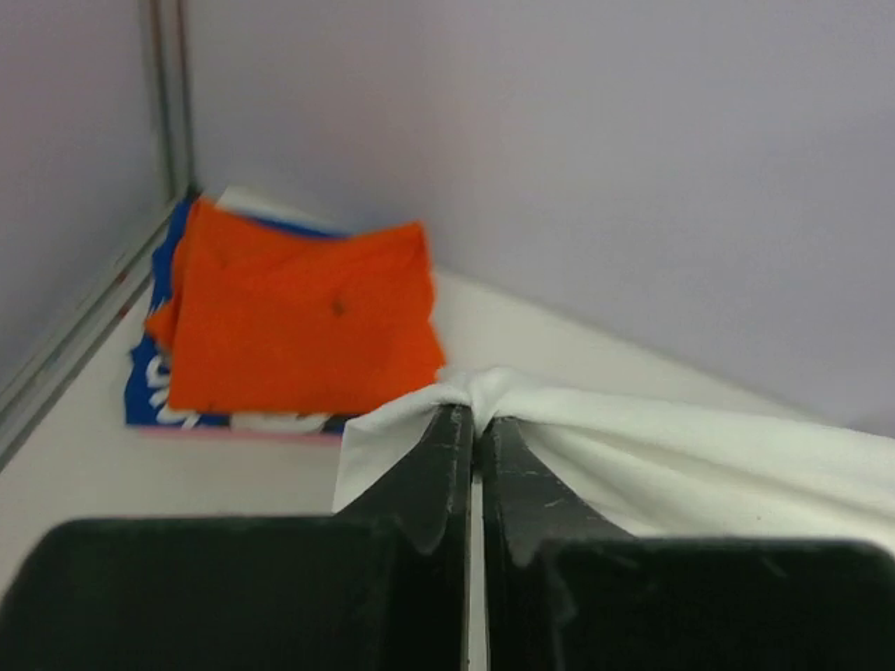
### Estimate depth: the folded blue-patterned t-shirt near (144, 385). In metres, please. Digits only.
0.487

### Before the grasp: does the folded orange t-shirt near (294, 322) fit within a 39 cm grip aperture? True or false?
true

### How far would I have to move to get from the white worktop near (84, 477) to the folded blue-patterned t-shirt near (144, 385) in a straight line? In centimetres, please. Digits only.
8.5

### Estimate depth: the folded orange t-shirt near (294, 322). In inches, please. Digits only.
21.1

